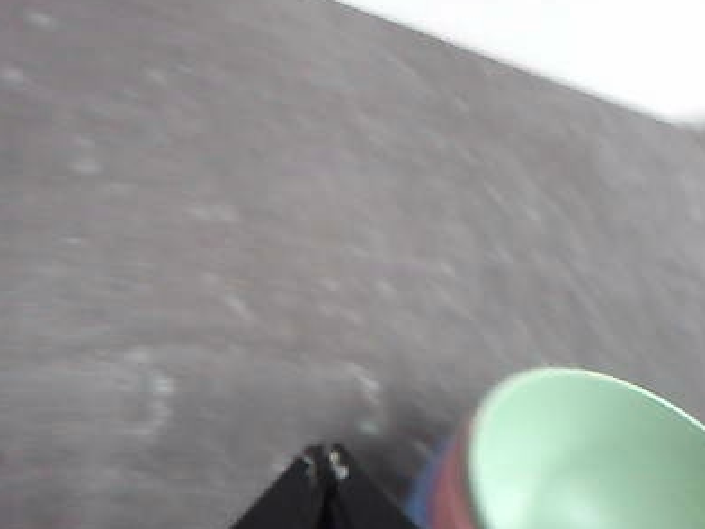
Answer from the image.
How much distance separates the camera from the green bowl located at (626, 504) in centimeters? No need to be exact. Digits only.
39

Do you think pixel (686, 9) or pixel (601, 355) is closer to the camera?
pixel (601, 355)

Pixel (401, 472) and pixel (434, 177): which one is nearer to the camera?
pixel (401, 472)

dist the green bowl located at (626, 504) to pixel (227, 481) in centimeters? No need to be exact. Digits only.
19

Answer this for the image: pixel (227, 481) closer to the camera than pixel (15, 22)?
Yes.

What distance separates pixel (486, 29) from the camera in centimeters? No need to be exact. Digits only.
91

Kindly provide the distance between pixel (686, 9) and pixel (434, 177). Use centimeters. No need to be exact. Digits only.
48

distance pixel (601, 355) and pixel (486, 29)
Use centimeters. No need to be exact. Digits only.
45

